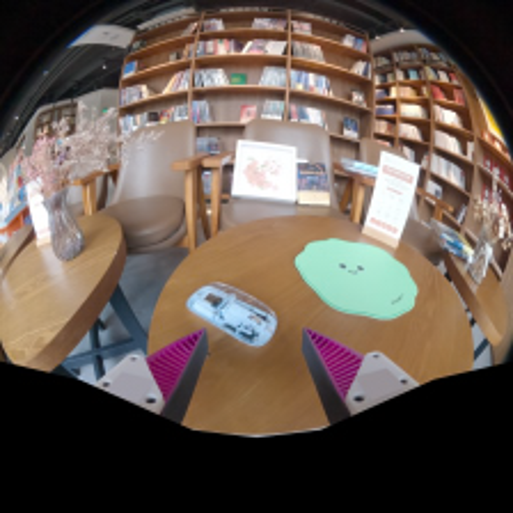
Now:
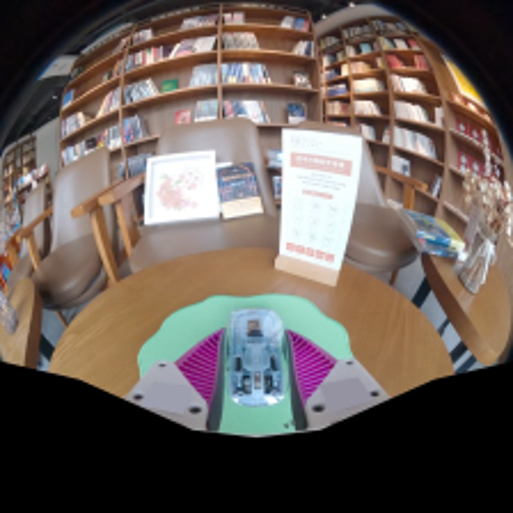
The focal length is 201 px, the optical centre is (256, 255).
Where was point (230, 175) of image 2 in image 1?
[306, 170]
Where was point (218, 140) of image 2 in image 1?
[297, 140]
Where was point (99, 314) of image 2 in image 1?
[239, 238]
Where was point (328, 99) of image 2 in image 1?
[376, 117]
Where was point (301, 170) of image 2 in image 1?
[387, 176]
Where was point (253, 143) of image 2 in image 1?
[325, 148]
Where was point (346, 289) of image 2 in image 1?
[402, 251]
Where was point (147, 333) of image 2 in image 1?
[293, 250]
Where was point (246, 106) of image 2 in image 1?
[309, 113]
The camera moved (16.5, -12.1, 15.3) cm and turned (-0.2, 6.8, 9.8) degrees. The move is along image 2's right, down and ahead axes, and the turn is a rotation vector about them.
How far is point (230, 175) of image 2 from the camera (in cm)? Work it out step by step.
Match in image 1: (306, 170)
Lens distortion: too large to triangulate
Estimated depth ≈ 73.6 cm
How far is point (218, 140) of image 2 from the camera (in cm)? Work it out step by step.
Match in image 1: (297, 140)
Lens distortion: too large to triangulate
Estimated depth ≈ 74.9 cm
